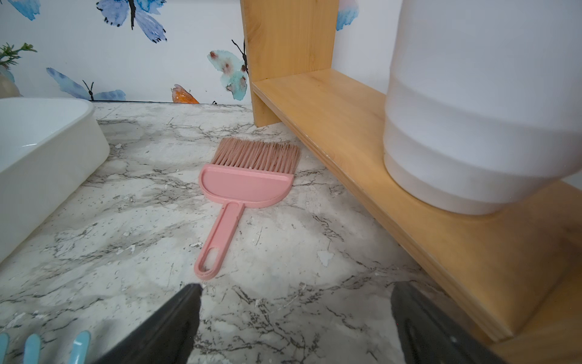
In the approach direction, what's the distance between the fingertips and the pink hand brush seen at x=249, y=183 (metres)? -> That'd be 0.165m.
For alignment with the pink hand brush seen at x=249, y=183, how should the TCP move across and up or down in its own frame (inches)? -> You'd move 2.2in to the left and 1.1in down.
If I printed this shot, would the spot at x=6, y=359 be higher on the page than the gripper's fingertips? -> No.
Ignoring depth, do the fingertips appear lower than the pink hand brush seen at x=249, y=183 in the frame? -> Yes.
